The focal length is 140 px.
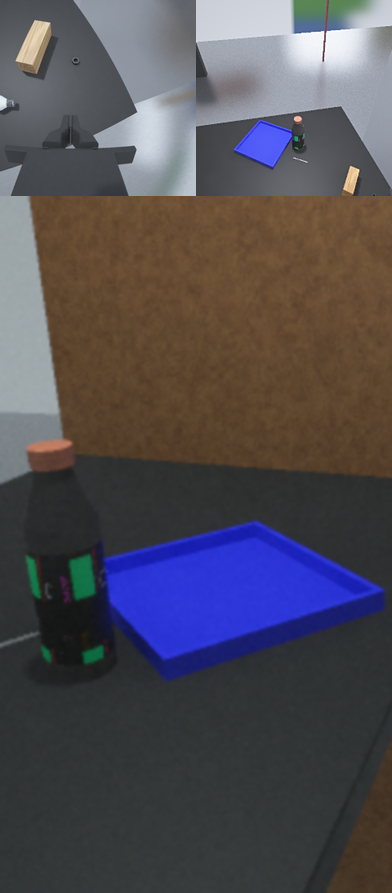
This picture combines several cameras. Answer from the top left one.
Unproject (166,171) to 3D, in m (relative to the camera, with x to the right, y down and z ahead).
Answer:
(0.771, 0.772, 1.278)

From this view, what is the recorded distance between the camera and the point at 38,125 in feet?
0.767

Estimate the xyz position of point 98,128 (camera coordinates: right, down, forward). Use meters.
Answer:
(0.003, 0.057, 0.261)

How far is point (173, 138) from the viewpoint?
4.489 feet

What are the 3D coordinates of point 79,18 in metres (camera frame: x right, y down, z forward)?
(-0.038, -0.192, 0.303)

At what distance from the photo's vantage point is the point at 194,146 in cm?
144.0

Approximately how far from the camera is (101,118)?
26.6 centimetres

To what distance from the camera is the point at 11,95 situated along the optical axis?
0.231m

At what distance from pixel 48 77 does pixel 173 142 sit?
5.040ft

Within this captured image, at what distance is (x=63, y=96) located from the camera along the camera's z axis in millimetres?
256

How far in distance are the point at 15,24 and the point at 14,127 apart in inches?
9.37

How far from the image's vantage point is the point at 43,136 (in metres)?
0.232

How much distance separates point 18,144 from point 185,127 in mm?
1723

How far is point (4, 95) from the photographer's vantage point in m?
0.227

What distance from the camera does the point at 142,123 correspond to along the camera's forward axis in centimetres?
130.2
